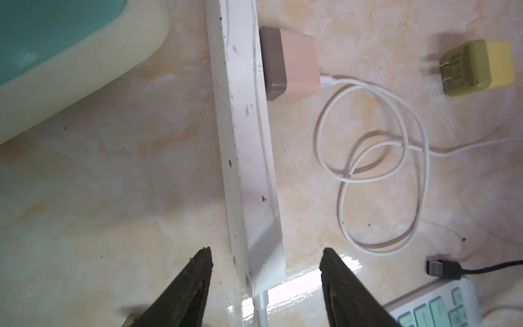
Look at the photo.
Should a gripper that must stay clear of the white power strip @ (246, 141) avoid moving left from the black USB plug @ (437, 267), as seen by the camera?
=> Yes
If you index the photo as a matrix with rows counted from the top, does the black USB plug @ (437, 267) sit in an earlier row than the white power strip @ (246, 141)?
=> No
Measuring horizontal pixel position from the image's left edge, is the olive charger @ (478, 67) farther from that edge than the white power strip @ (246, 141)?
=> Yes
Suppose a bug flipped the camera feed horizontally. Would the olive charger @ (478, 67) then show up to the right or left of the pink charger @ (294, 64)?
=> Left
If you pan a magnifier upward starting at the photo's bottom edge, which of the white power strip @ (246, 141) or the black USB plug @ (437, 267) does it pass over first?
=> The black USB plug
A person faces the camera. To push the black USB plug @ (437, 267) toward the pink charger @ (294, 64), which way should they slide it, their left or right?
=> Right
